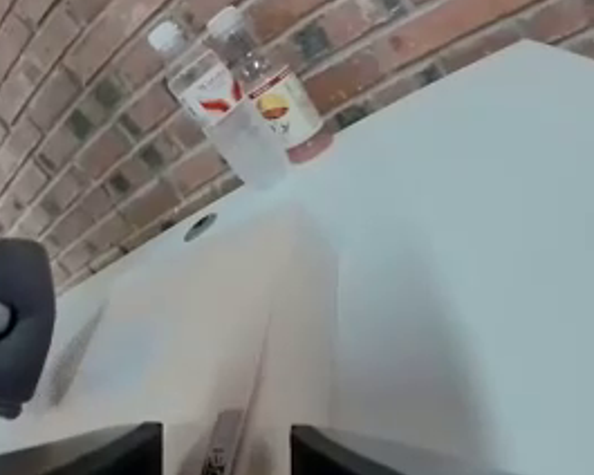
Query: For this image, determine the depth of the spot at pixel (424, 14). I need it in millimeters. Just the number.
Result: 378
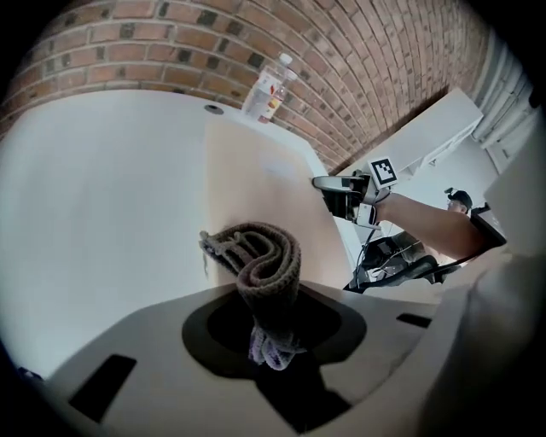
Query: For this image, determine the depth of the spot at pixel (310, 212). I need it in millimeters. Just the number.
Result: 228
